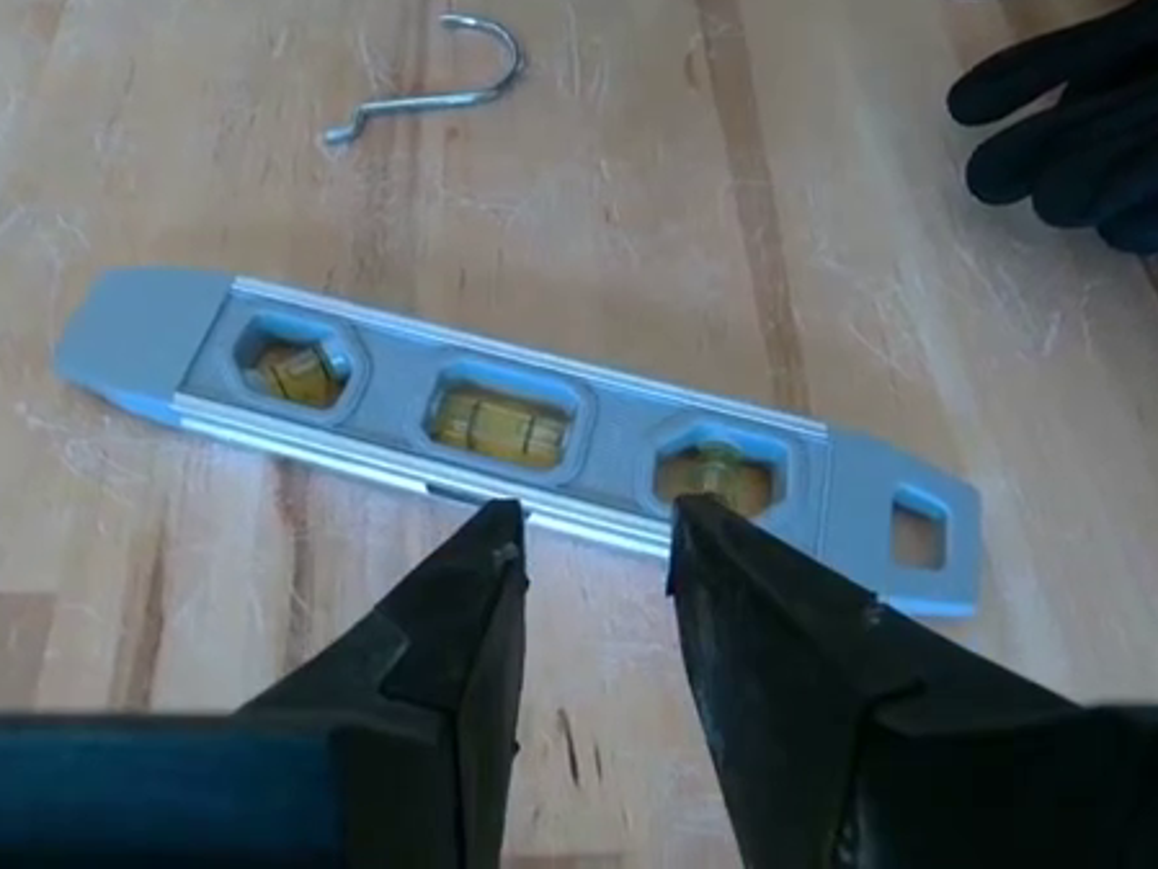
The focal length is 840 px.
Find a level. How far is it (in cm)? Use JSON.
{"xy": [517, 431], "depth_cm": 20.4}
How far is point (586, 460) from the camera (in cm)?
19.6
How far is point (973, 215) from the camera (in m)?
0.253
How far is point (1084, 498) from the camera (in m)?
0.209
